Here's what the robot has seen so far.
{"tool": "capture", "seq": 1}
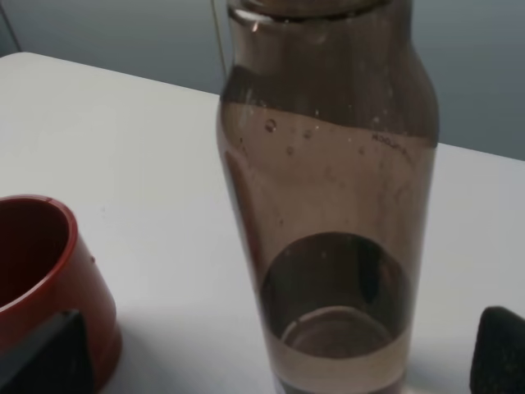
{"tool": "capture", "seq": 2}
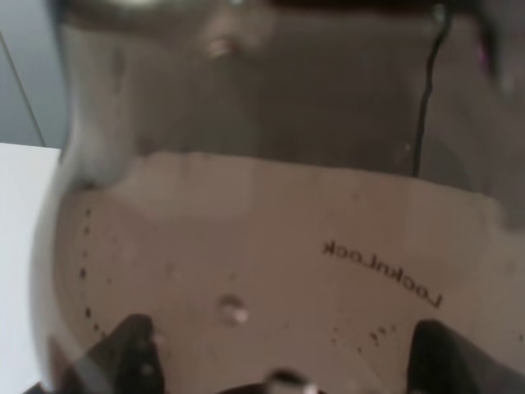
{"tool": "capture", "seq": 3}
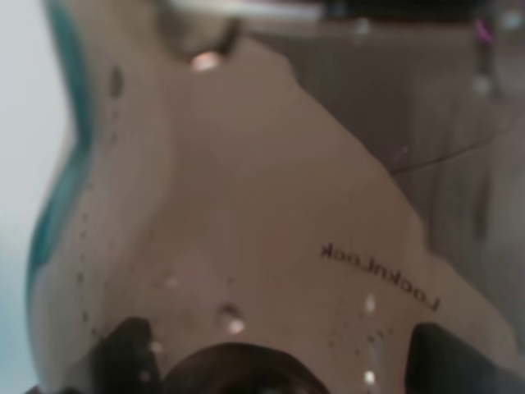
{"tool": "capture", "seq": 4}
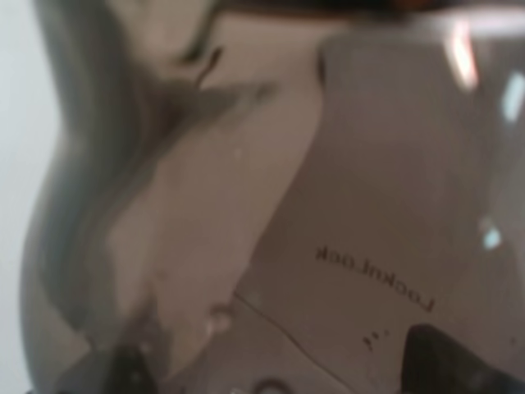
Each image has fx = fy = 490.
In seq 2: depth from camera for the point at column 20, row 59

0.464 m.

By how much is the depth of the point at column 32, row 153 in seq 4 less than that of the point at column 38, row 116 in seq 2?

0.252 m.

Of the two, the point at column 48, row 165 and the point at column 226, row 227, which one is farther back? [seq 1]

The point at column 48, row 165.

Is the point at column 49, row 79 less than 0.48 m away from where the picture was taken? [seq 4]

Yep.

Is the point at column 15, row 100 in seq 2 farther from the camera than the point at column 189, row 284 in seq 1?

Yep.

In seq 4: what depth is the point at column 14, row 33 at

0.208 m.

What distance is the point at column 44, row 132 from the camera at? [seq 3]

0.294 m.

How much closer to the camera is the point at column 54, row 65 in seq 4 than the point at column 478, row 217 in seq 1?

0.087 m.

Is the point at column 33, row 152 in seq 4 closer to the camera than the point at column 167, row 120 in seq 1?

Yep.

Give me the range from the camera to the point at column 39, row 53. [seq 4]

0.223 m.

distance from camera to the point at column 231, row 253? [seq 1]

0.326 m.

